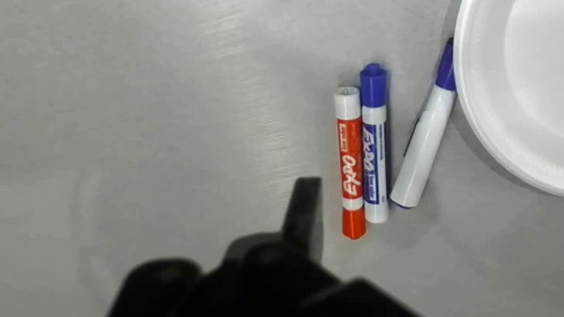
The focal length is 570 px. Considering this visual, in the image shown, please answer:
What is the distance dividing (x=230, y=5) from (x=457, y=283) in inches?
11.08

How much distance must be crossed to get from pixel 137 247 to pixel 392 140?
22.8cm

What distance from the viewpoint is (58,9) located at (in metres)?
0.407

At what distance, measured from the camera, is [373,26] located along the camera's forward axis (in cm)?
37.5

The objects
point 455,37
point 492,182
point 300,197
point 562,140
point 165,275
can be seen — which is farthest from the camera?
point 492,182

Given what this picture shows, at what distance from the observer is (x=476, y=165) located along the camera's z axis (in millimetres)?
409

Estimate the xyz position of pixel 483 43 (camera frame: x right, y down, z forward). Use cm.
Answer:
(12.9, -7.4, 35.0)

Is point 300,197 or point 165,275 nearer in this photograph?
point 165,275

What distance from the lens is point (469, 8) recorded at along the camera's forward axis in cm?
33.9

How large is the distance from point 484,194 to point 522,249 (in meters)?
0.060

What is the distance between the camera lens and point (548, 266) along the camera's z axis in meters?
0.439

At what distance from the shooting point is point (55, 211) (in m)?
0.487

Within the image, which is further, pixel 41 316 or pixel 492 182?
pixel 41 316

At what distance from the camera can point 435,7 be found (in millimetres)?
361

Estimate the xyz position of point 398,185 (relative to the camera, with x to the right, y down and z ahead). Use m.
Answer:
(0.084, 0.020, 0.410)

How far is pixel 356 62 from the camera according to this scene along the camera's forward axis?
388 mm

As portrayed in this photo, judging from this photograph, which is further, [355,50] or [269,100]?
[269,100]

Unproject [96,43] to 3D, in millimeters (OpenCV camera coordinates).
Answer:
(-126, -80, 413)

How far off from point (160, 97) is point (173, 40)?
45 mm

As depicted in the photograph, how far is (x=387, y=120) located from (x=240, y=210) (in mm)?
139

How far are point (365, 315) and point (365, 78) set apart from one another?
297 millimetres

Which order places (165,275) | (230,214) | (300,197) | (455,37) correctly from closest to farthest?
(165,275) → (300,197) → (455,37) → (230,214)

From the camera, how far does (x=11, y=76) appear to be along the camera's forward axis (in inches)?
17.15
